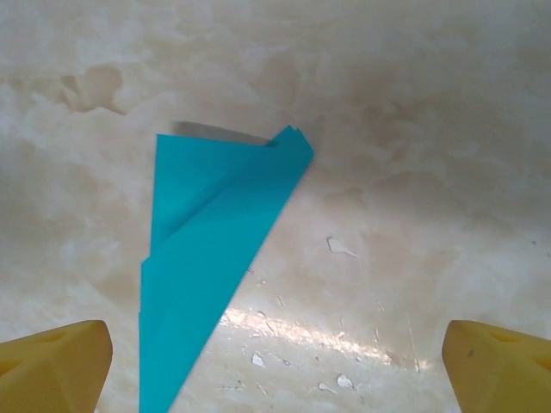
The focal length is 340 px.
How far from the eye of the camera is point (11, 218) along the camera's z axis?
0.211 meters

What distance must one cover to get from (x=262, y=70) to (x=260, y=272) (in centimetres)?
10.4

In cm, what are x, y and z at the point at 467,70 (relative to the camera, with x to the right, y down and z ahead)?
(8.6, -6.3, 15.1)

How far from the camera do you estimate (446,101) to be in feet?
0.506

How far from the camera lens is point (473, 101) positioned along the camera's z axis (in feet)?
0.499

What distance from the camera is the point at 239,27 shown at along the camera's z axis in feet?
0.556

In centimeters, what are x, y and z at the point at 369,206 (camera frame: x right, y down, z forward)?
(4.6, -0.2, 16.6)

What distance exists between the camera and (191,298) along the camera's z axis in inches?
7.44

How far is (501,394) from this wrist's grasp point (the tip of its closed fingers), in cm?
5.3

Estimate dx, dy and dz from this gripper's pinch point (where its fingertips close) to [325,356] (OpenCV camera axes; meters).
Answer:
(0.026, 0.042, 0.085)

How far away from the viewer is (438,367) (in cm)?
16.7

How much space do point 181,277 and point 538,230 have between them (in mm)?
178

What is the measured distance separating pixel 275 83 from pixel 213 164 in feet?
0.172

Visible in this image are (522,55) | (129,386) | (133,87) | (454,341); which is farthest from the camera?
(129,386)

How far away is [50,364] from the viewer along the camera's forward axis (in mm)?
70

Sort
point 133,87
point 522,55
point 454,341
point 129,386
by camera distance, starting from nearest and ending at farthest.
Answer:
point 454,341 < point 522,55 < point 133,87 < point 129,386

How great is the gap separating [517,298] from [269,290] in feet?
0.392

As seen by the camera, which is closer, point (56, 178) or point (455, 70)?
point (455, 70)

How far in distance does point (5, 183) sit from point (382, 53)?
0.759 feet

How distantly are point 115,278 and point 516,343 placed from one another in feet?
0.637

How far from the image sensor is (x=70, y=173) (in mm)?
198

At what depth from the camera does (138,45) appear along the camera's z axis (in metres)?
0.181

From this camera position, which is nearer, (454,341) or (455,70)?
(454,341)

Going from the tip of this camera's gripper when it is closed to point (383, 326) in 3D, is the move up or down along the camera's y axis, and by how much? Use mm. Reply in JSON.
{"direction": "down", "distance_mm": 24}

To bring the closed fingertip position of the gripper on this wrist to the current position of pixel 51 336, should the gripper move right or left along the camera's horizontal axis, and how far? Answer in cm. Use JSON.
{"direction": "left", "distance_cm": 5.5}

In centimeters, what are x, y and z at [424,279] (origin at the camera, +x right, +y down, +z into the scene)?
(7.3, 3.4, 16.4)
